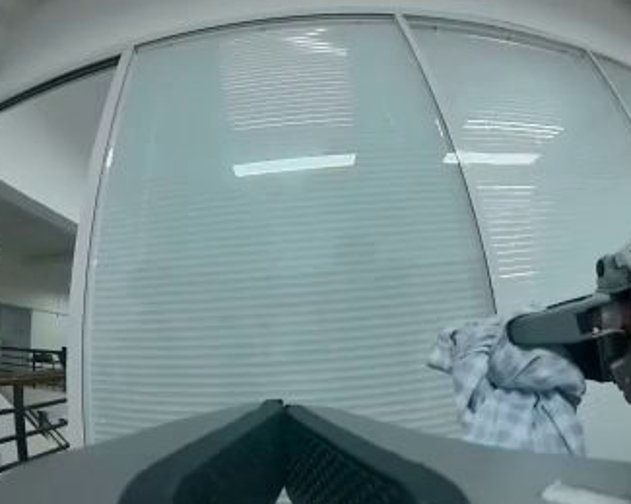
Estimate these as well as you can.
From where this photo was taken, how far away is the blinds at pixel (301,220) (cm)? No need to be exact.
77 cm
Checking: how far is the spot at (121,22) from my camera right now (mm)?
1007 mm
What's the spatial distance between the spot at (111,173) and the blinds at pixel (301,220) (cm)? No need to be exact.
63 cm
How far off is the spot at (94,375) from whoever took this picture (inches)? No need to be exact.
24 in
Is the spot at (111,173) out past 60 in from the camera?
No
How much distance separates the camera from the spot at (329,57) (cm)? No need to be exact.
95 cm
